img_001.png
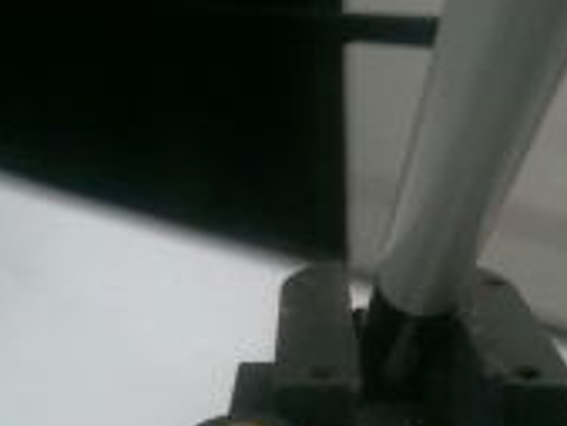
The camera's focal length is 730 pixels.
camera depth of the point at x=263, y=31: 1.22 m
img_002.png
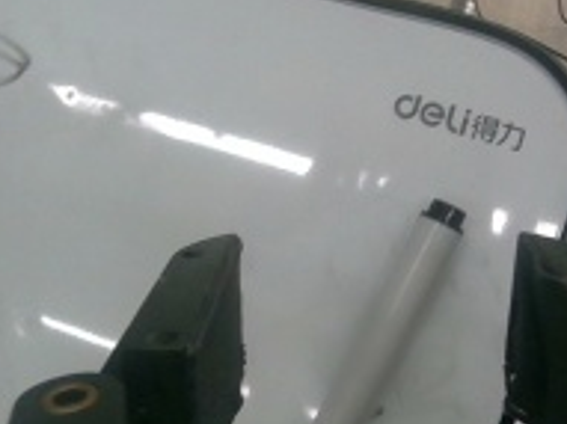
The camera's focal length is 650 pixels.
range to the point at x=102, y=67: 0.16 m
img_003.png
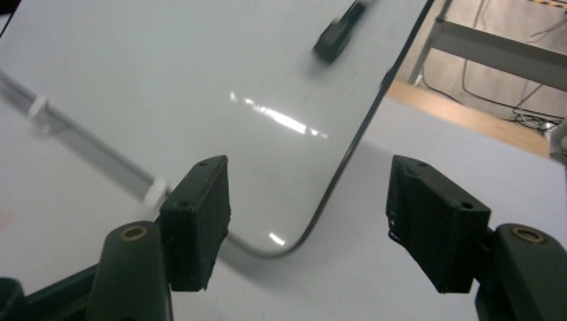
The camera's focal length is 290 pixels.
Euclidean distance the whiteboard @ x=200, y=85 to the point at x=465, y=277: 0.21 m
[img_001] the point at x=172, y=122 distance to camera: 1.38 m
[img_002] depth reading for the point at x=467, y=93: 0.15 m
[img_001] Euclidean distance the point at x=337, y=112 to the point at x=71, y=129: 0.80 m
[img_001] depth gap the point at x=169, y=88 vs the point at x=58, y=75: 0.20 m
